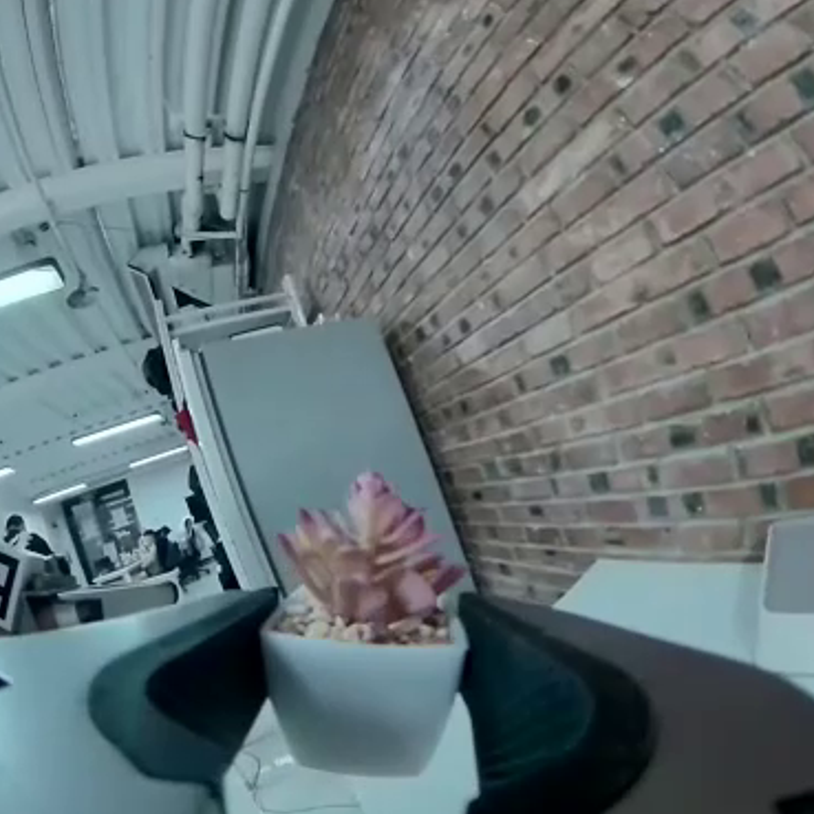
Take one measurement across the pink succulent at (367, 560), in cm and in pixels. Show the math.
True size ≈ 3.7 cm
Edges: (317, 599), (423, 519)
Apparent size = √((423 - 317)² + (599 - 519)²) = 133 px
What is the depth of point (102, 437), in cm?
337.3
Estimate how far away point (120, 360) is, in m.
2.84
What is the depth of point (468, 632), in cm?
8.1
